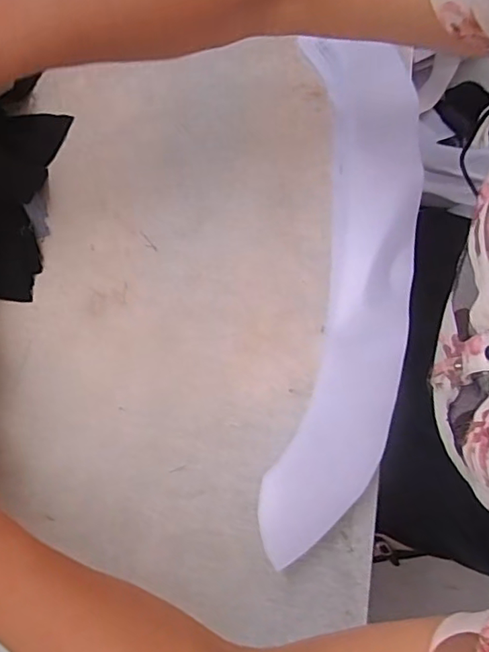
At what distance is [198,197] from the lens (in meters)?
0.432

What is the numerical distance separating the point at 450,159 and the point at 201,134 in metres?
0.556

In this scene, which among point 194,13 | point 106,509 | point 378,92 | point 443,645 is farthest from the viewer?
point 378,92

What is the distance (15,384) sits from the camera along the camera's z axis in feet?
1.269

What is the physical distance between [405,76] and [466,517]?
39.7 centimetres

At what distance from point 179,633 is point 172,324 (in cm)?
21.0

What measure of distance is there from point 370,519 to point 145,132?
1.173 ft

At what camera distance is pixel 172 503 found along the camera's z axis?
375 millimetres

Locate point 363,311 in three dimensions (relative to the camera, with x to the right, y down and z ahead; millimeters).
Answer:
(90, -11, 395)

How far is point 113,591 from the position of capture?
285mm

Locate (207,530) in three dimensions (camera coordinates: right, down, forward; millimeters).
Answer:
(-27, 146, 373)

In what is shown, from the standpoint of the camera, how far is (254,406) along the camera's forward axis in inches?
15.49

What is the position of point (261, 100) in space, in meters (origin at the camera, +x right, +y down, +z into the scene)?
(0.015, -0.196, 0.455)

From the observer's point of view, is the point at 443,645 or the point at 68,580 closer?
the point at 443,645

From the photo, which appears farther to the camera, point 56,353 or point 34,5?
point 56,353

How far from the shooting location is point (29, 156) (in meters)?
0.423

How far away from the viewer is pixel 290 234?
423mm

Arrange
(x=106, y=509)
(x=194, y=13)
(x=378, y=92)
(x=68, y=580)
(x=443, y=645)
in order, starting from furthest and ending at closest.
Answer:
(x=378, y=92)
(x=106, y=509)
(x=194, y=13)
(x=68, y=580)
(x=443, y=645)

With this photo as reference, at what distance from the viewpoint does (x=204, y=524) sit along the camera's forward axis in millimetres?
373

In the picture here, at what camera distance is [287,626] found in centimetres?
36.1

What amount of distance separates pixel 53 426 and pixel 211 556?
147 millimetres

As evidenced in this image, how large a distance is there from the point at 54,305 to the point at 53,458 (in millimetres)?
114

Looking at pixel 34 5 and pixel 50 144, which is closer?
pixel 34 5
